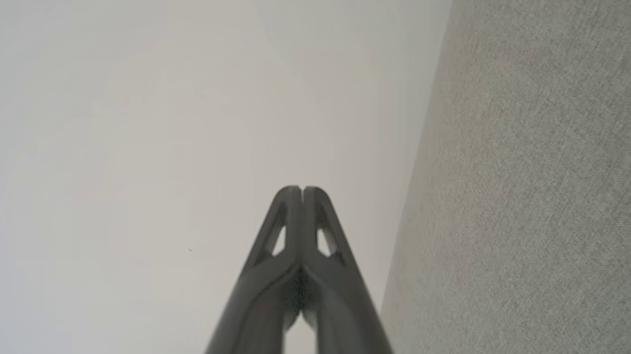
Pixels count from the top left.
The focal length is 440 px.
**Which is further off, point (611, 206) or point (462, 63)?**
Point (462, 63)

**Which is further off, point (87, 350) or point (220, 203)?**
Point (87, 350)

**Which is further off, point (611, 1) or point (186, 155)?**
Point (186, 155)

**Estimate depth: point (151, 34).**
About 545 mm

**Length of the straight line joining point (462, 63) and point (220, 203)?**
About 454 mm

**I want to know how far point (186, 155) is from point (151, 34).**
About 176 mm

